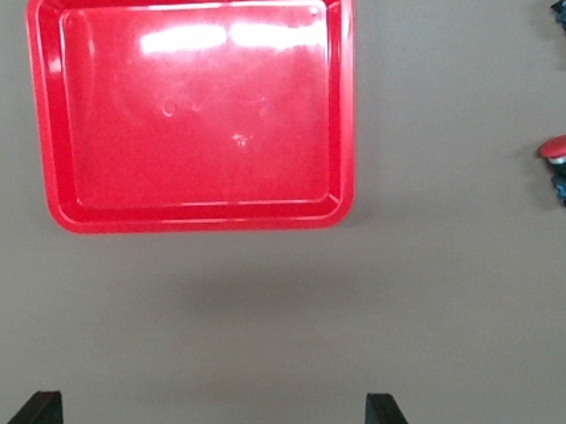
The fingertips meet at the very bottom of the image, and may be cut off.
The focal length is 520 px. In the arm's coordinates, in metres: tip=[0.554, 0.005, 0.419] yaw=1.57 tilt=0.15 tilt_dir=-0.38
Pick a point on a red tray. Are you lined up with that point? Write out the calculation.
Red tray: pixel (192, 100)
Going straight down, the gripper lands at: (260, 177)
Error right in the image ≈ -0.073 m
Error up in the image ≈ 0.087 m
Image right, in the arm's axes = (cos(yaw), sin(yaw)) = (cos(1.57), sin(1.57)) = (0.001, 1.000)
Image up, in the arm's axes = (-sin(yaw), cos(yaw)) = (-1.000, 0.001)
Move = error right · image right + error up · image up = -0.073 · (0.001, 1.000) + 0.087 · (-1.000, 0.001) = (-0.087, -0.073) m
Goal = tip + move = (0.554, 0.005) + (-0.087, -0.073) = (0.467, -0.068) m
Distance to move = √((-0.087)² + (-0.073)²) = 0.114 m
Lined up (within 0.02 m)? 0.114 ≥ 0.02, so no
